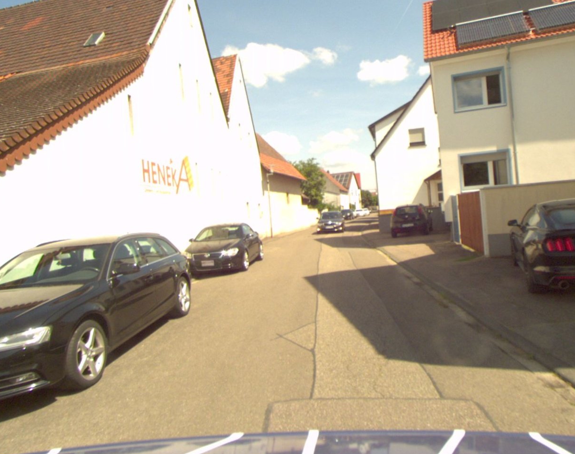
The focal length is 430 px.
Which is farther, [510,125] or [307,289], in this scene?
[510,125]

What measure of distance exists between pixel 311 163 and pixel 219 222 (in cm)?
3366

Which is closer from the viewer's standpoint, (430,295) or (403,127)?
(430,295)

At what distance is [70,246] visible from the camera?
797 centimetres

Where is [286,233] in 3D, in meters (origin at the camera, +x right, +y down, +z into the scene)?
(0.16, 0.46, 34.26)

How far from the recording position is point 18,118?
793 cm

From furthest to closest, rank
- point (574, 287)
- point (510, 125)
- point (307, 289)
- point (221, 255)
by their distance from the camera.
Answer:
point (510, 125)
point (221, 255)
point (307, 289)
point (574, 287)

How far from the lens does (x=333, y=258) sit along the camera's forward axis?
46.3 ft

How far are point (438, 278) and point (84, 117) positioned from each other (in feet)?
25.6

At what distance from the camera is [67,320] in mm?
4360

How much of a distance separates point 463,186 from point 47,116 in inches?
509

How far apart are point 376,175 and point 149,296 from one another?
24.0m

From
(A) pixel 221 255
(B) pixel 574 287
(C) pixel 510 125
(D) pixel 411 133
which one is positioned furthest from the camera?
(D) pixel 411 133

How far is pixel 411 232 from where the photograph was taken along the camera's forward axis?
2159cm

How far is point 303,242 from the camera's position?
22.9m

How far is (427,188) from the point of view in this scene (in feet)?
88.8

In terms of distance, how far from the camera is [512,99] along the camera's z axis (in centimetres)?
1388

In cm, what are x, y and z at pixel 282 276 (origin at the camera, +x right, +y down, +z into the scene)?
(-8, 128, 1137)

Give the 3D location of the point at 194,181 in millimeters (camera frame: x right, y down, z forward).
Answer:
(-3092, -1563, 14883)

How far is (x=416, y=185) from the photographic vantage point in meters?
27.3

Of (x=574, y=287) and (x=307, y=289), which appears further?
(x=307, y=289)

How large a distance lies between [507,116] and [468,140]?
1448 millimetres

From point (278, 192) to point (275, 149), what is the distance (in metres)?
9.01
